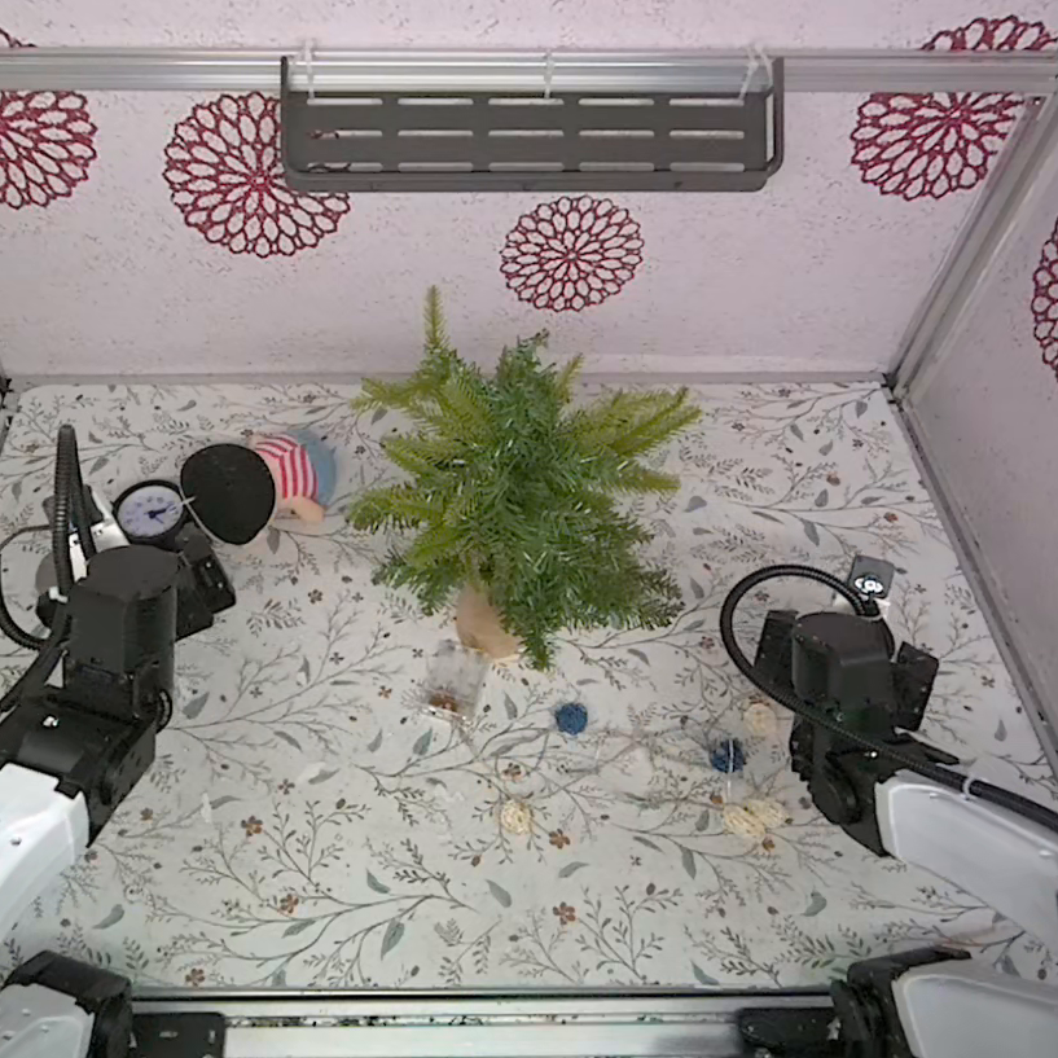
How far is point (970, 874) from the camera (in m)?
0.569
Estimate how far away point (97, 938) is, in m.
0.822
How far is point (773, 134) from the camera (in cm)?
93.7
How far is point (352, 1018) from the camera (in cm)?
78.6
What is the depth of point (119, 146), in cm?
102.8
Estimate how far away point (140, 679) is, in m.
0.608
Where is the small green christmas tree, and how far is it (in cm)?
(521, 491), 75.8 cm
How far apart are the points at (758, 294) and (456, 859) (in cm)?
76.2
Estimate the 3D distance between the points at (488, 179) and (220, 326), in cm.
42.4
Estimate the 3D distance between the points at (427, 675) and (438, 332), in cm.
36.3
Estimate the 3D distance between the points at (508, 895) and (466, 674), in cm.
21.2
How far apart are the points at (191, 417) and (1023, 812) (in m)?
0.942
